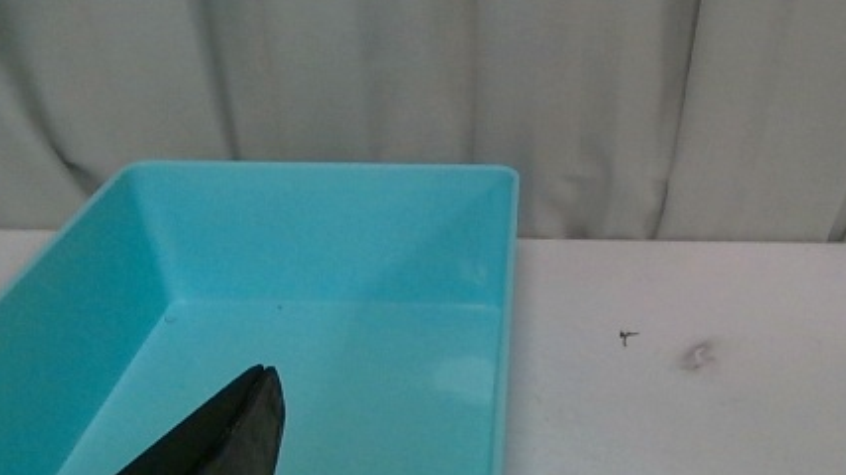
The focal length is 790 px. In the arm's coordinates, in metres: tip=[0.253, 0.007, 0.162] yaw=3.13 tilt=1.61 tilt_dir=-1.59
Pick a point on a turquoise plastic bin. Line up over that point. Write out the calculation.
Turquoise plastic bin: pixel (355, 278)
Spot straight below the gripper: below the picture
Error right in the picture ≈ -0.106 m
Error up in the picture ≈ 0.352 m
Picture right, in the arm's axes = (cos(yaw), sin(yaw)) = (cos(3.13), sin(3.13)) = (-1.000, 0.012)
Picture up, in the arm's axes = (-sin(yaw), cos(yaw)) = (-0.012, -1.000)
Move = error right × picture right + error up × picture up = -0.106 × (-1.000, 0.012) + 0.352 × (-0.012, -1.000) = (0.102, -0.353) m
New position = tip + move = (0.253, 0.007) + (0.102, -0.353) = (0.355, -0.346) m
Distance to move = √(0.102² + (-0.353)²) = 0.367 m
Lined up before the move (within 0.02 m)? 0.367 ≥ 0.02, so no
